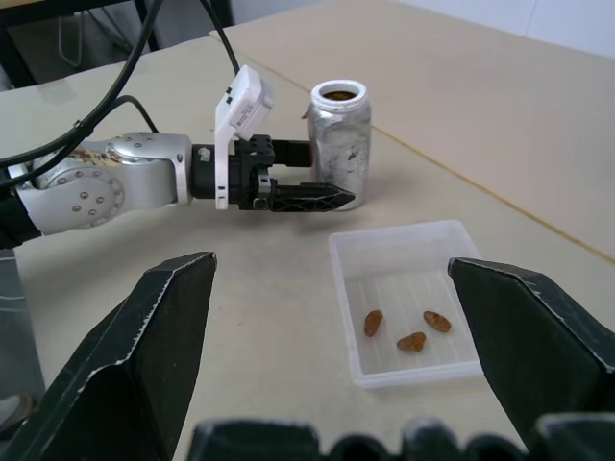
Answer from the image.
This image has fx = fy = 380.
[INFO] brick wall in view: N
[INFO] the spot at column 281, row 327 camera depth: 27.1 cm
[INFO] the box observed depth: 29.5 cm
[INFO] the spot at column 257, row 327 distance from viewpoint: 27.3 cm
